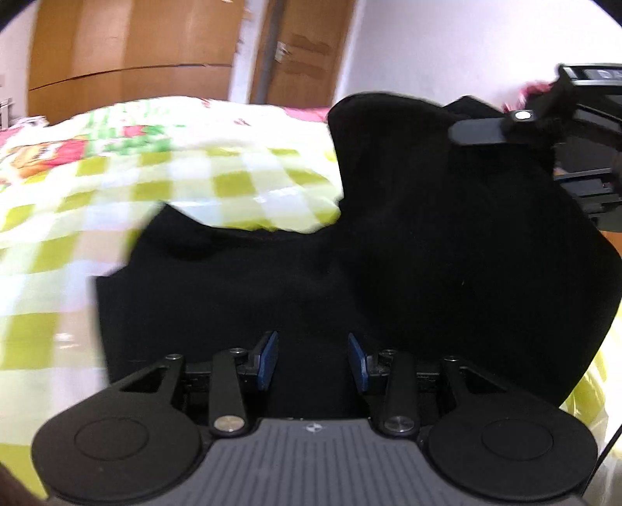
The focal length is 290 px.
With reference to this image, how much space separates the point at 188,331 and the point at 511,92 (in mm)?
1969

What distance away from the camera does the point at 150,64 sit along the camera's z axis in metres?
1.37

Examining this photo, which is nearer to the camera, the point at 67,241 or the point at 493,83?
the point at 67,241

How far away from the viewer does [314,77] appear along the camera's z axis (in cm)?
234.7

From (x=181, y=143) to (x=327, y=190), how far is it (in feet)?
0.90

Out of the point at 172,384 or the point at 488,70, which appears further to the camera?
the point at 488,70

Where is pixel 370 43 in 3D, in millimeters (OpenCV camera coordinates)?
(544, -2180, 2114)

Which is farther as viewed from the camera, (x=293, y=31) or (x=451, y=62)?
(x=293, y=31)

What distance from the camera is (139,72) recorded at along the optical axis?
4.482ft

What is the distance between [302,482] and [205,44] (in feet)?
7.49

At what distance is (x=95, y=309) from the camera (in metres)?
0.17

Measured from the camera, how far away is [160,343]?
0.15 m

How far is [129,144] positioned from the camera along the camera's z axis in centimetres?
39.8

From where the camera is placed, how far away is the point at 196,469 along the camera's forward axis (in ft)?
0.15

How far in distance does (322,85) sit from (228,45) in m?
1.17

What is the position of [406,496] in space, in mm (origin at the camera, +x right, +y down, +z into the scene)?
(17, 40, 38)

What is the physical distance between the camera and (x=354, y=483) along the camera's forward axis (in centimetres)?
4.3
